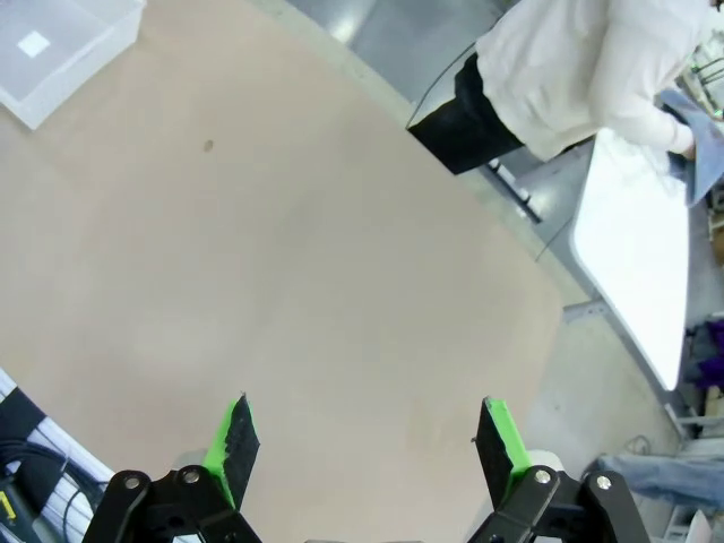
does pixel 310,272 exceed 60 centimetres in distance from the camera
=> No
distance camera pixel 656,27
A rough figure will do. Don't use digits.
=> Forty centimetres
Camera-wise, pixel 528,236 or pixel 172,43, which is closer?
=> Pixel 172,43
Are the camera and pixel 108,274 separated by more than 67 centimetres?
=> No
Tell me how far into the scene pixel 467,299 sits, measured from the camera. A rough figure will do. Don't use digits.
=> Fifty-eight centimetres
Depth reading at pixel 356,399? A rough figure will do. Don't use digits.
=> Forty-seven centimetres
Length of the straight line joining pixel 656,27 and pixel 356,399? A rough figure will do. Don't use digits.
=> Sixty-seven centimetres
